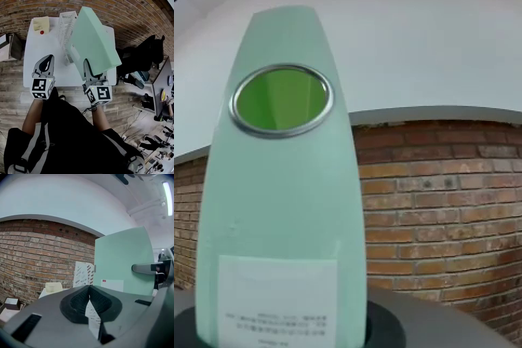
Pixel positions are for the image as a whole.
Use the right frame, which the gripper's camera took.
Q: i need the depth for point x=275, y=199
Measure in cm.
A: 5.4 cm
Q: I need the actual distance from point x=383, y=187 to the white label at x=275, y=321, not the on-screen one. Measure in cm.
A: 59.9 cm
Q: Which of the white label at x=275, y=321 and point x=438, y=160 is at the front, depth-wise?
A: the white label at x=275, y=321
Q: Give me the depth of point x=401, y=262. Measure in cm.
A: 55.5 cm
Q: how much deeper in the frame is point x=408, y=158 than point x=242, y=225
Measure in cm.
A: 58.9 cm
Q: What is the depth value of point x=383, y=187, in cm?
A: 61.8 cm
